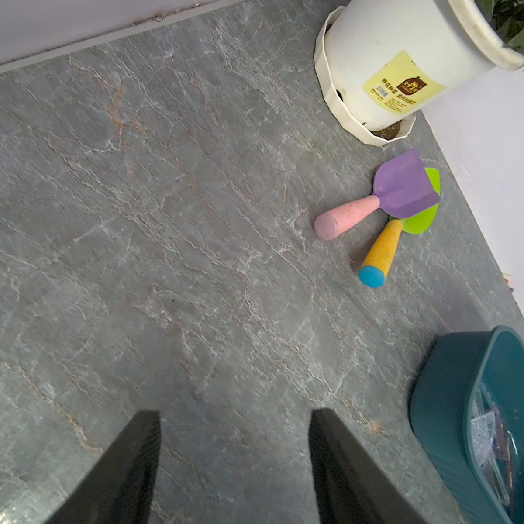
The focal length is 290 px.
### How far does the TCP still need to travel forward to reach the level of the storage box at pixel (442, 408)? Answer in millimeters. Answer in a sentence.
Only counting the approach direction, the storage box at pixel (442, 408) is forward of the fingertip plane by 137 millimeters.

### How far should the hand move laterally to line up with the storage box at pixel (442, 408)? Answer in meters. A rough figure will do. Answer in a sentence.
Measured left/right from the fingertips, the storage box at pixel (442, 408) sits 0.22 meters right.

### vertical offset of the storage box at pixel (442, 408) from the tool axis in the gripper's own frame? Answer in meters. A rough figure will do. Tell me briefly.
Move the gripper 0.17 meters down.

